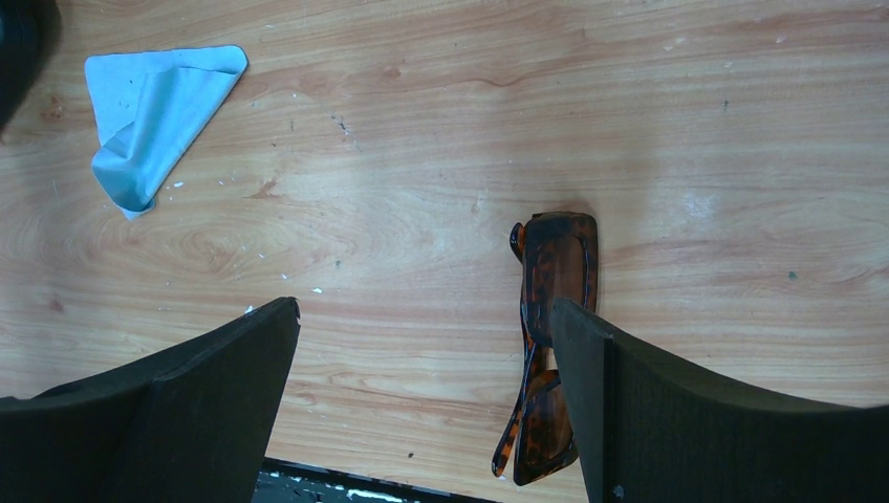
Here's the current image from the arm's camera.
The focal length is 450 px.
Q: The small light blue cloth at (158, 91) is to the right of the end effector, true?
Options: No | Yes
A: No
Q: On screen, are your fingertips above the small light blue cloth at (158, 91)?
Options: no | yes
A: no
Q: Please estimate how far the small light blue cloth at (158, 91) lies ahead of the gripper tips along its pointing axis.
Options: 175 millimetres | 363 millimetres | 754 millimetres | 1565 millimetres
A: 175 millimetres
